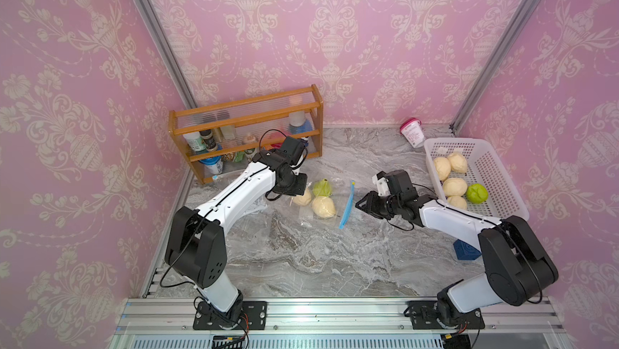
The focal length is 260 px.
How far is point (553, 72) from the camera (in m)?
0.763
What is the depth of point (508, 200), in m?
0.909
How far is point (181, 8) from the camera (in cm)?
86.1
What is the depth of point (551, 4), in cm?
76.9
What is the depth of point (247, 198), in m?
0.530
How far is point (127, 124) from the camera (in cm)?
77.9
